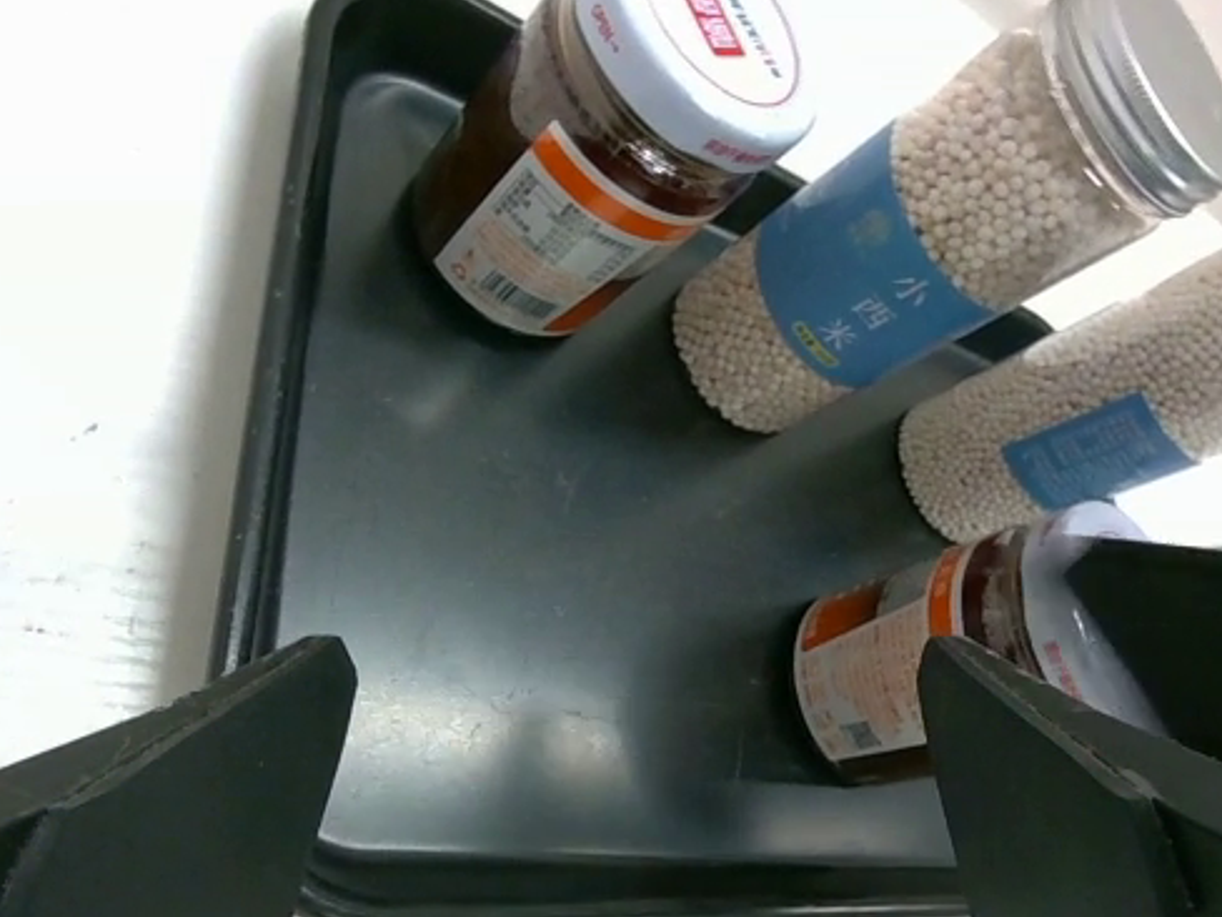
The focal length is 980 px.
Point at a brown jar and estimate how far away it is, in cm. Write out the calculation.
Pixel: (639, 98)
Edges: (518, 35), (695, 229)
Span in pixels = sqrt((695 - 518)**2 + (229 - 35)**2) = 263 px
True span ~ 5.6 cm
Depth = focal length * true span / span in pixels = 980 * 5.6 / 263 = 20.9 cm
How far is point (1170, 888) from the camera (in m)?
0.078
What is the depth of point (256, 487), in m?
0.190
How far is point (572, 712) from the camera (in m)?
0.244
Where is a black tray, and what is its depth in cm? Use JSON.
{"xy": [562, 567], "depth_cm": 25.6}
